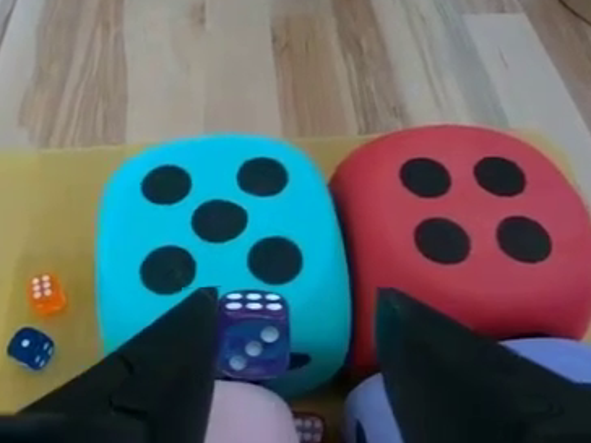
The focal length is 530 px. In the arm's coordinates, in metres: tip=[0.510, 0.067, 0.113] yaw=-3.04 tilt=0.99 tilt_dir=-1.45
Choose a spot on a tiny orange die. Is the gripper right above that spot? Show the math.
Tiny orange die: pixel (46, 296)
Where the gripper would land: (288, 389)
Error right in the picture ≈ -0.101 m
Error up in the picture ≈ 0.058 m
Picture right, in the arm's axes = (cos(yaw), sin(yaw)) = (cos(-3.04), sin(-3.04)) = (-0.995, -0.101)
Picture up, in the arm's axes = (-sin(yaw), cos(yaw)) = (0.101, -0.995)
Move = error right * picture right + error up * picture up = -0.101 * (-0.995, -0.101) + 0.058 * (0.101, -0.995) = (0.106, -0.048) m
Target = tip + move = (0.510, 0.067) + (0.106, -0.048) = (0.616, 0.019) m
Length of the move = sqrt(0.106^2 + (-0.048)^2) = 0.116 m
Lined up (within 0.02 m)? 0.116 >= 0.02, so no
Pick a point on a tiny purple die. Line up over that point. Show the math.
Tiny purple die: pixel (31, 346)
Where the gripper would land: (288, 389)
Error right in the picture ≈ -0.102 m
Error up in the picture ≈ 0.035 m
Picture right, in the arm's axes = (cos(yaw), sin(yaw)) = (cos(-3.04), sin(-3.04)) = (-0.995, -0.101)
Picture up, in the arm's axes = (-sin(yaw), cos(yaw)) = (0.101, -0.995)
Move = error right * picture right + error up * picture up = -0.102 * (-0.995, -0.101) + 0.035 * (0.101, -0.995) = (0.105, -0.025) m
Target = tip + move = (0.510, 0.067) + (0.105, -0.025) = (0.615, 0.042) m
Length of the move = sqrt(0.105^2 + (-0.025)^2) = 0.108 m
Lined up already (within 0.02 m)? 0.108 >= 0.02, so no
